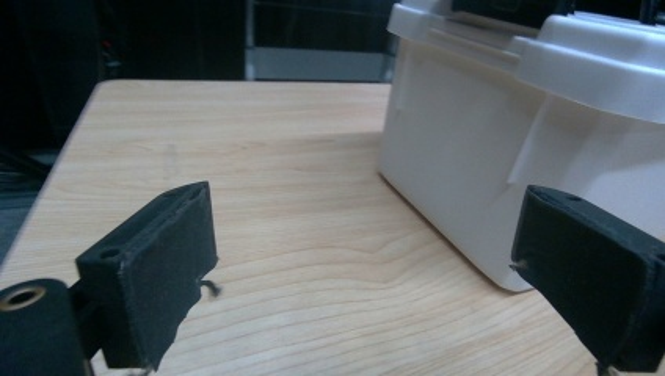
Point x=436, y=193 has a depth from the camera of 236 mm.
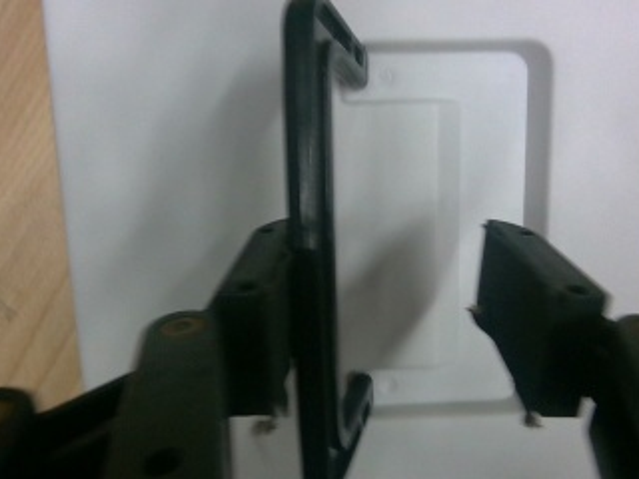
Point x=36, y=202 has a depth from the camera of 161 mm.
